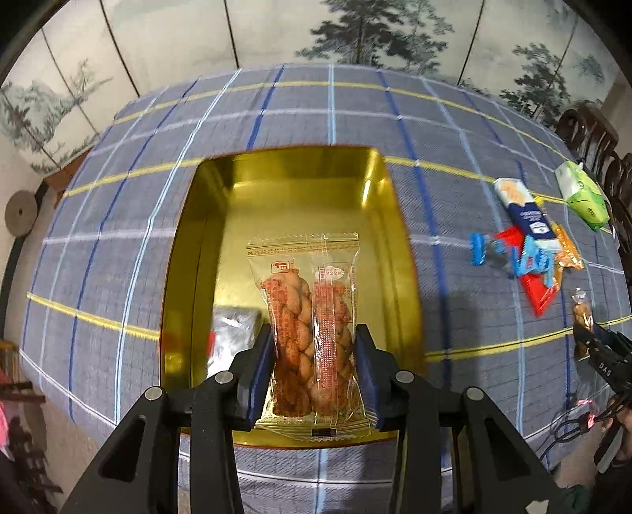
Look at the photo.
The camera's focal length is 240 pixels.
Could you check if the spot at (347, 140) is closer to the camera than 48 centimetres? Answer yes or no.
yes
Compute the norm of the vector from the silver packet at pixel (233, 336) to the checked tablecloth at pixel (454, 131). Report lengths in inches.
around 16.4 inches
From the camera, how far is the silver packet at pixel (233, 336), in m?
around 0.161 metres
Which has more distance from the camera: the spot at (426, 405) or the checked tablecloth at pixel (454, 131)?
the checked tablecloth at pixel (454, 131)
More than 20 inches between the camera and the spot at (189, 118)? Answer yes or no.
no
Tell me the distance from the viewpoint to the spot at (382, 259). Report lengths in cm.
around 21.4 centimetres
